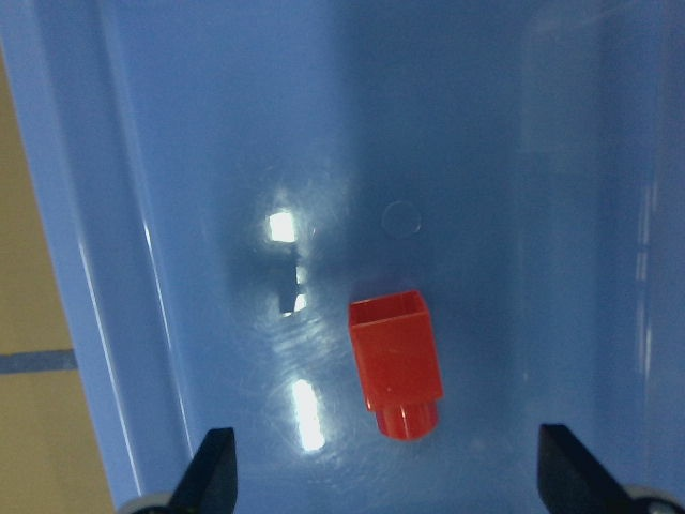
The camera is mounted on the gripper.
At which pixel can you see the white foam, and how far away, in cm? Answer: white foam not found
Quick one: depth of the point at (396, 312)? Answer: 19.8cm
Give me the depth of the tray at (213, 161). Answer: 19.8cm
What distance separates the point at (375, 422) from the camera? Answer: 22.6cm
